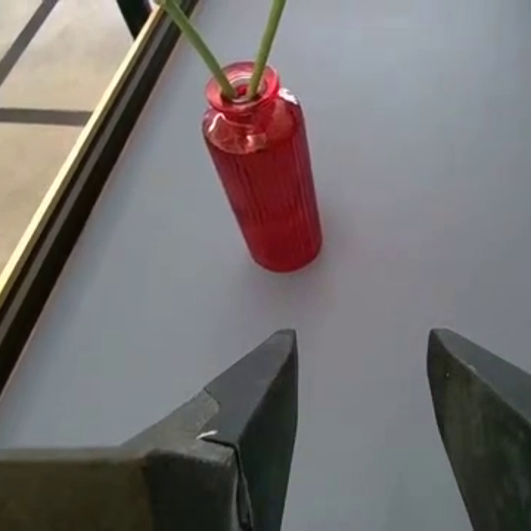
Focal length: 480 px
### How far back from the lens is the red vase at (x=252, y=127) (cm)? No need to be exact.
Around 23 cm

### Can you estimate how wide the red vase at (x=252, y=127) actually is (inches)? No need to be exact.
Around 2 in

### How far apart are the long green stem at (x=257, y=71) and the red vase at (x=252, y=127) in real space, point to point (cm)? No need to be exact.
Around 3 cm

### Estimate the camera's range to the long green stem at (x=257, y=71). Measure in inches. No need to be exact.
Around 8 in

